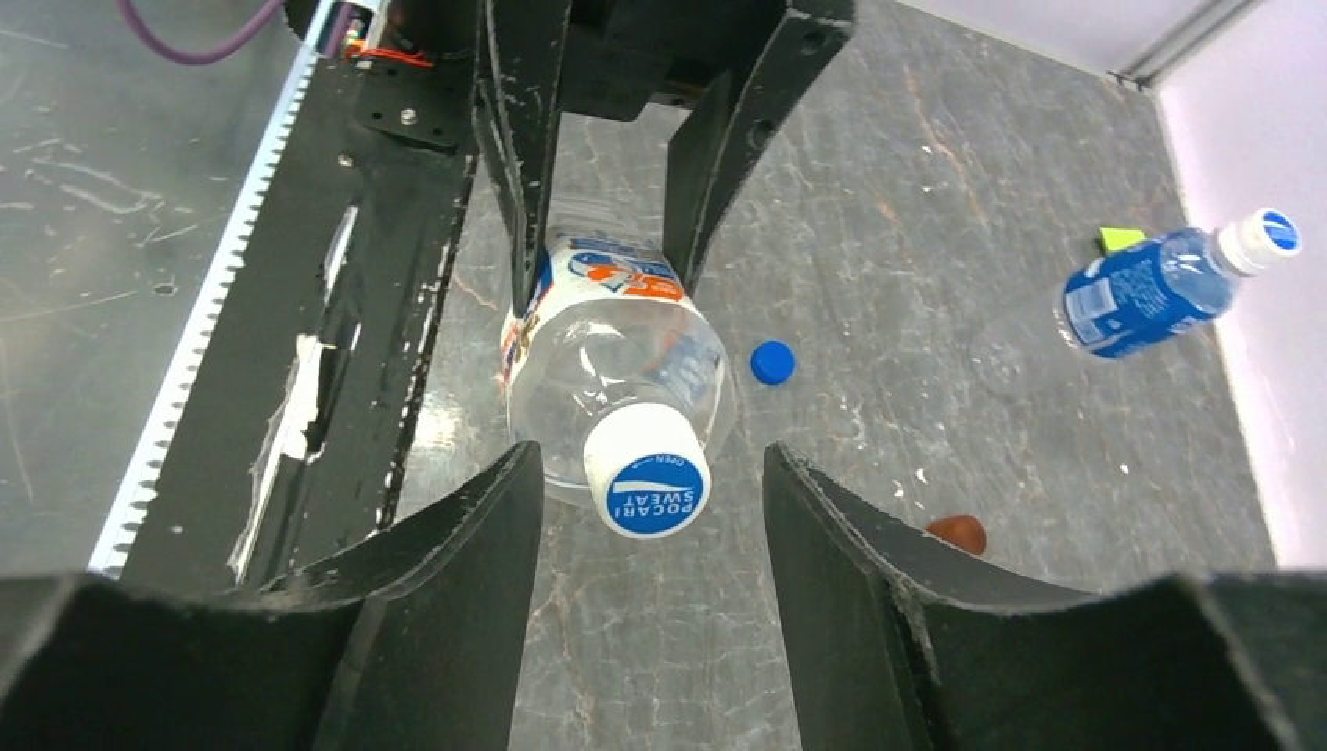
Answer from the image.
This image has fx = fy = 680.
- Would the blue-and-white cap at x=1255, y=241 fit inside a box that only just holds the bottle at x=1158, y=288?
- Yes.
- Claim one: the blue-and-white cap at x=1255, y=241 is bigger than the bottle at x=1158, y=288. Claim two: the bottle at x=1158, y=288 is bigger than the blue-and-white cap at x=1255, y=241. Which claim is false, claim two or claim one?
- Claim one.
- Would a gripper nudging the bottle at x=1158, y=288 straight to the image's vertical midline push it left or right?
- Left.
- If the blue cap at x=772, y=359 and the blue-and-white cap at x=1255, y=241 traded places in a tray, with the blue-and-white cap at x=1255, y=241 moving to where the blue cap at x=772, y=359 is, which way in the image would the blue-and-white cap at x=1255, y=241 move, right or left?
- Left.
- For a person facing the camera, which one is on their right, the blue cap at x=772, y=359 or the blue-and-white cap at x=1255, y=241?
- The blue cap.
